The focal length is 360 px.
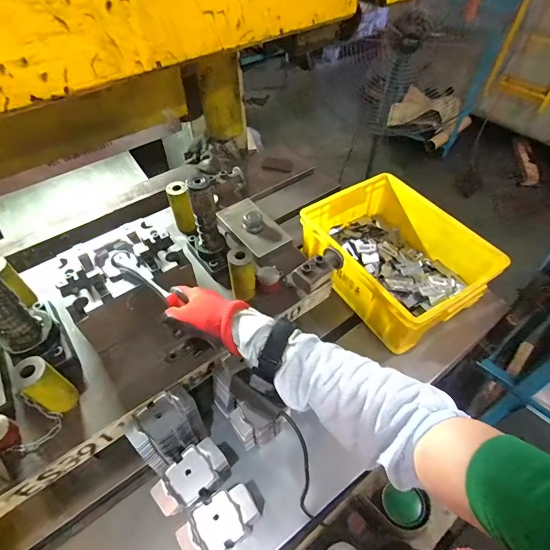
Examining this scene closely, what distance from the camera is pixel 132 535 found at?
1.742 ft

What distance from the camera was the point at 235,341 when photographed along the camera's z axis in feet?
1.335

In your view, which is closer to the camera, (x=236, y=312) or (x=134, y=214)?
(x=236, y=312)

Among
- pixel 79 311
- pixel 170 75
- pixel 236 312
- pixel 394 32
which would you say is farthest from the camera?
pixel 394 32

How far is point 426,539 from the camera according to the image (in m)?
0.579

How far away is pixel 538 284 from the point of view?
2.632 ft

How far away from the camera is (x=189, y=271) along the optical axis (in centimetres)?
55.9

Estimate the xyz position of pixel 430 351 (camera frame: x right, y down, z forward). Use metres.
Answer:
(0.334, 0.165, 0.767)

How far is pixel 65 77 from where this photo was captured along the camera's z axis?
0.127 meters

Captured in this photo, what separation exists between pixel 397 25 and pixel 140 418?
1723 mm

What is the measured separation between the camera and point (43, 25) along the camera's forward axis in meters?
0.115

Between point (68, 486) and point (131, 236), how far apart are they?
0.393 m

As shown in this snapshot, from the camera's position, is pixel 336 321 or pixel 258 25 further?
pixel 336 321

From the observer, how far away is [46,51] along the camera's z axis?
120 mm

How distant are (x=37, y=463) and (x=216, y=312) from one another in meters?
0.310

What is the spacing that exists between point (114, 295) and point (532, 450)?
19.65 inches

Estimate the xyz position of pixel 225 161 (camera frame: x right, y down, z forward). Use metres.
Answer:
(-0.131, -0.297, 0.937)

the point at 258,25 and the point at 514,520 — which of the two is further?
the point at 514,520

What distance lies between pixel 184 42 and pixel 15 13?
5.7 cm

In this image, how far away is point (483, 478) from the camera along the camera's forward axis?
27.7 centimetres

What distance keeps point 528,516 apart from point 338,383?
172 millimetres

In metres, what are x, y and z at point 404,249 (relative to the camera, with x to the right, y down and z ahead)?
(0.307, -0.060, 0.847)

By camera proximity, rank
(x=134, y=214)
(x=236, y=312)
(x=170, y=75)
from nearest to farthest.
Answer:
1. (x=170, y=75)
2. (x=236, y=312)
3. (x=134, y=214)
